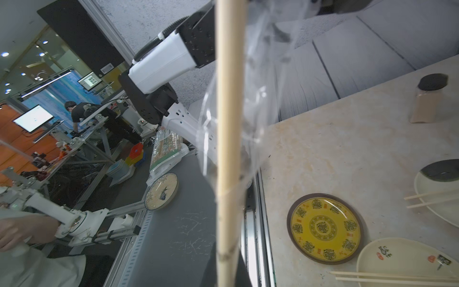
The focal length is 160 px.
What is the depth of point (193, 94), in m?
0.669
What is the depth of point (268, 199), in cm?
48.2
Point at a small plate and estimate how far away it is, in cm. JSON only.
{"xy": [324, 224], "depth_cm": 37.5}
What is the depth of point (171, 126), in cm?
40.5
